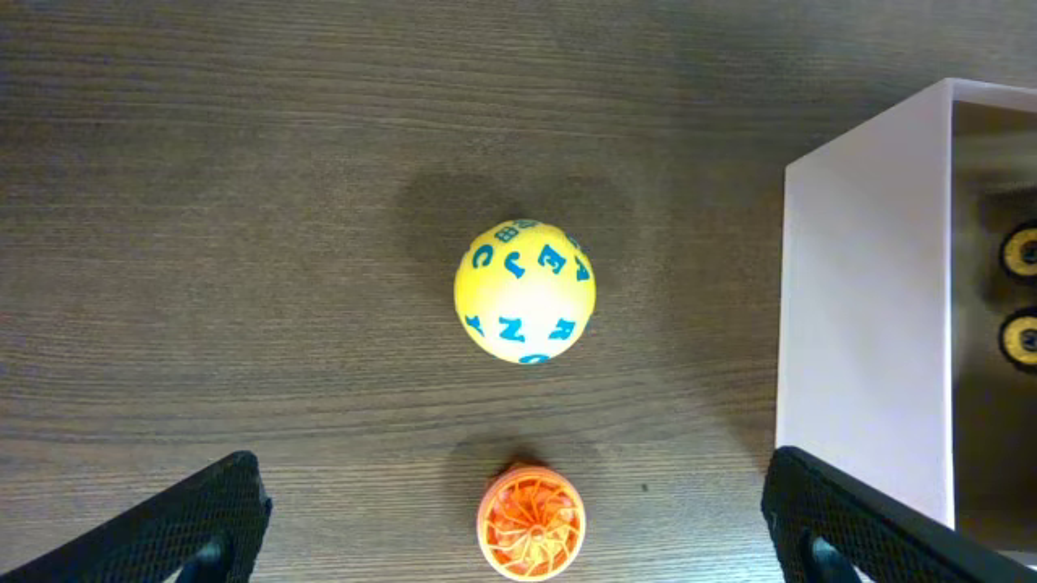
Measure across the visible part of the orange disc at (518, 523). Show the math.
Real size ≈ 5.2 cm
Endpoints: (477, 523), (585, 523)
Size in pixels = 585 − 477 = 108 px
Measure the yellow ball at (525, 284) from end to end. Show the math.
Real size ≈ 6.3 cm
Endpoints: (525, 221), (525, 363)
Size in pixels = 363 − 221 = 142 px
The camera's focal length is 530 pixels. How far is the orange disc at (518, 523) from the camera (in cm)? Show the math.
Depth = focal length × real size / size in pixels = 530 × 5.2 / 108 = 25.5 cm
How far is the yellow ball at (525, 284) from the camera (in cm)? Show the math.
Depth = focal length × real size / size in pixels = 530 × 6.3 / 142 = 23.5 cm
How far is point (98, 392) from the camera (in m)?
0.255
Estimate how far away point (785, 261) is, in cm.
30.4
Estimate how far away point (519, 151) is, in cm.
29.5
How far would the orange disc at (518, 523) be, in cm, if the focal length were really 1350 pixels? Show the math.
Depth = focal length × real size / size in pixels = 1350 × 5.2 / 108 = 65.0 cm
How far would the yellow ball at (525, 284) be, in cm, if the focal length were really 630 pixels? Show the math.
Depth = focal length × real size / size in pixels = 630 × 6.3 / 142 = 28.0 cm
